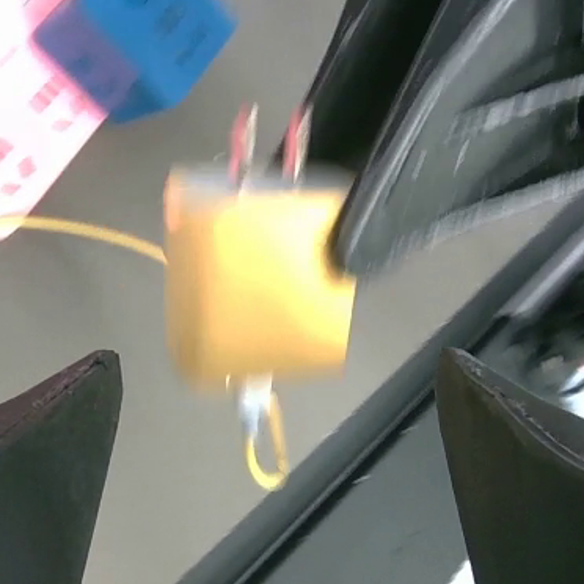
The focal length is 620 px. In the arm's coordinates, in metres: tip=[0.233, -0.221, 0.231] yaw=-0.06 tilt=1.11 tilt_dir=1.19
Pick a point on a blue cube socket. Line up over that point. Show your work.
Blue cube socket: at (143, 25)
Going straight down, the gripper lands at: (275, 364)
Gap right in the picture ~ 0.002 m
Gap up in the picture ~ 0.147 m
Picture right, in the arm's axes = (cos(yaw), sin(yaw)) = (cos(-0.06), sin(-0.06)) = (0.998, -0.060)
Picture up, in the arm's axes = (-sin(yaw), cos(yaw)) = (0.060, 0.998)
Move = gap right * picture right + gap up * picture up = 0.002 * (0.998, -0.060) + 0.147 * (0.060, 0.998) = (0.011, 0.147) m
Target = tip + move = (0.233, -0.221) + (0.011, 0.147) = (0.244, -0.074) m
Distance to move = sqrt(0.011**2 + 0.147**2) = 0.147 m
Lined up before moving (within 0.02 m)? 0.147 >= 0.02, so no
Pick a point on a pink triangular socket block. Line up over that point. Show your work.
Pink triangular socket block: at (0, 123)
Going straight down, the gripper lands at: (275, 364)
Gap right in the picture ~ -0.046 m
Gap up in the picture ~ 0.113 m
Picture right, in the arm's axes = (cos(yaw), sin(yaw)) = (cos(-0.06), sin(-0.06)) = (0.998, -0.060)
Picture up, in the arm's axes = (-sin(yaw), cos(yaw)) = (0.060, 0.998)
Move = gap right * picture right + gap up * picture up = -0.046 * (0.998, -0.060) + 0.113 * (0.060, 0.998) = (-0.039, 0.116) m
Target = tip + move = (0.233, -0.221) + (-0.039, 0.116) = (0.194, -0.105) m
Distance to move = sqrt((-0.039)**2 + 0.116**2) = 0.122 m
Lined up before moving (within 0.02 m)? 0.122 >= 0.02, so no
